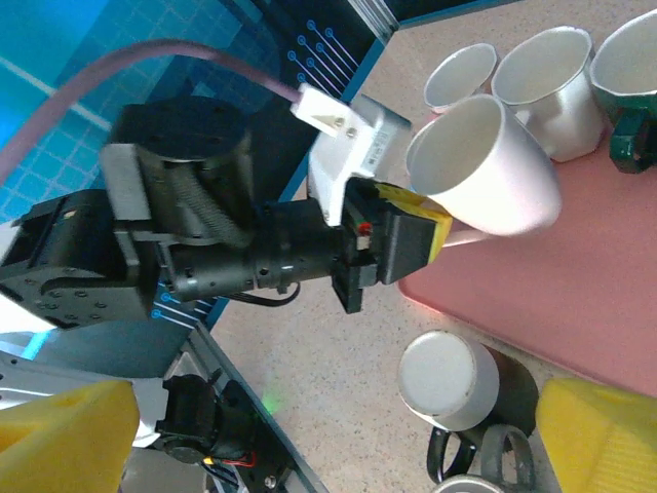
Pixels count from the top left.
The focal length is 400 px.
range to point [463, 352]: 29.5 centimeters.
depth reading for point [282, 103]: 78.6 centimeters.
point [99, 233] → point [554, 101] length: 36.4 centimeters.
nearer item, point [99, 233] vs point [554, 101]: Point [99, 233].
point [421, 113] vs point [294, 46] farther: Point [294, 46].
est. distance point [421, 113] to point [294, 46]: 31.2 centimeters.
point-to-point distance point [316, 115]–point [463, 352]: 19.7 centimeters.
